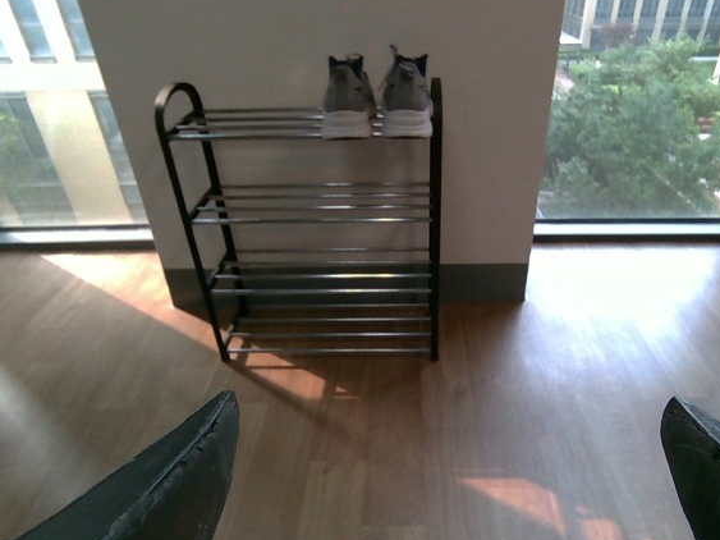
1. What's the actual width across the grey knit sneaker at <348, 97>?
Approx. 8.5 cm.
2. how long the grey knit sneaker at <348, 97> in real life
Approx. 12.7 cm.
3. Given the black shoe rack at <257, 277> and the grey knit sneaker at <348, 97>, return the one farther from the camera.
The black shoe rack.
